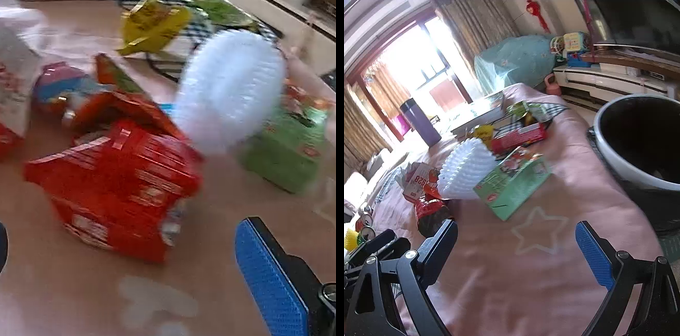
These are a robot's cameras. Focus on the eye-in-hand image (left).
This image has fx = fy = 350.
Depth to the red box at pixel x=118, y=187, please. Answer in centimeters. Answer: Looks like 15.4 centimeters.
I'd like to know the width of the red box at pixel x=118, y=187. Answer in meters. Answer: The red box at pixel x=118, y=187: about 0.070 meters.
